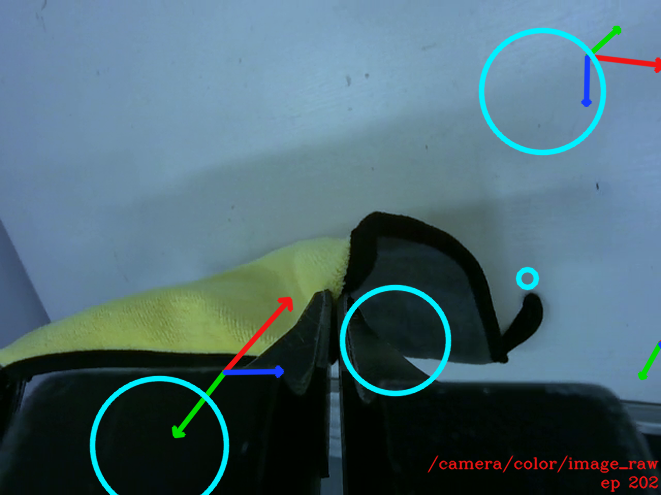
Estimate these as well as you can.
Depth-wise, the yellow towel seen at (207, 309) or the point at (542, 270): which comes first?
The yellow towel seen at (207, 309) sits closer.
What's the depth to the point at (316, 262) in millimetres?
Looks like 146 millimetres.
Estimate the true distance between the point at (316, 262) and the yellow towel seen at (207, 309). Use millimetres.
Best guess: 65 millimetres.
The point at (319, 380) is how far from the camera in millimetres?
Depth: 77 millimetres.
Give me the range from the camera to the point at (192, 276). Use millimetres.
I'd estimate 467 millimetres.
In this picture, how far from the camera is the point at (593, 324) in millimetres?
287 millimetres from the camera.
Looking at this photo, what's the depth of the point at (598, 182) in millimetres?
254 millimetres from the camera.
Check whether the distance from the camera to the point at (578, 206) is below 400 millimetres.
Yes.
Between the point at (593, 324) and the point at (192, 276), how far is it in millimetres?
They're about 394 millimetres apart.
